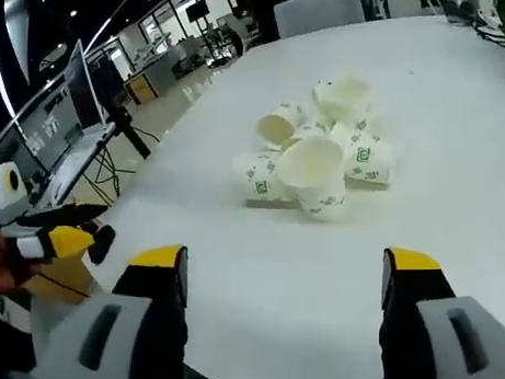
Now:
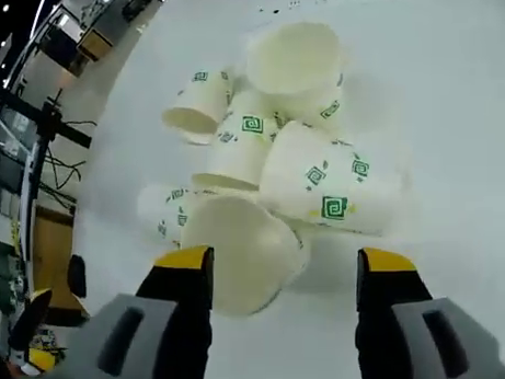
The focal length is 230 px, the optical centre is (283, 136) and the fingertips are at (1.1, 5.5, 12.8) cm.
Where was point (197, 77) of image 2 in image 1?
[283, 104]
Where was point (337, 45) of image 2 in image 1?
[369, 89]
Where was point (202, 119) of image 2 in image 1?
[284, 128]
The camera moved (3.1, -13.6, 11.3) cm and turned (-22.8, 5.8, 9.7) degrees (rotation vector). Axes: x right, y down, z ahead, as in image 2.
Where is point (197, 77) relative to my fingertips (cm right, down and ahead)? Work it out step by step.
In image 1: (283, 104)
Lens distortion: small
Corrected for the turn = (283, 104) rotated by (22.8, -5.8, -9.7) degrees = (243, 2)
Disparity in y = 2 − 77 = -75 px
Pixels from centre = 2 − 136 = -134 px
Depth = (focal length × move down − pixels from centre × move ahead) ÷ disparity = (230 × (-13.6) − (-134) × 11.3) ÷ (-75) = (-3128 − (-1514.2)) ÷ (-75) = -1613.8 ÷ (-75) = 21.5 cm
Right of the camera ≈ -8.7 cm
Down from the camera ≈ -6.1 cm
From the fingertips = (right, down, depth) − fingertips = (-8.7, -6.1, 21.5) − (1.1, 5.5, 12.8) = (-9.8, -11.6, 8.7) cm
Between the fingers? no
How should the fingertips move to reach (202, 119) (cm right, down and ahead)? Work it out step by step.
In image 1: (284, 128)
Lens distortion: small
Corrected for the turn = (284, 128) rotated by (22.8, -5.8, -9.7) degrees = (249, 32)
Disparity in y = 32 − 119 = -87 px
Pixels from centre = 32 − 136 = -104 px
Depth = (focal length × move down − pixels from centre × move ahead) ÷ disparity = (230 × (-13.6) − (-104) × 11.3) ÷ (-87) = (-3128 − (-1175.2)) ÷ (-87) = -1952.8 ÷ (-87) = 22.4 cm
Right of the camera ≈ -8.3 cm
Down from the camera ≈ -1.7 cm
From the fingertips = (right, down, depth) − fingertips = (-8.3, -1.7, 22.4) − (1.1, 5.5, 12.8) = (-9.4, -7.2, 9.6) cm
Between the fingers? no
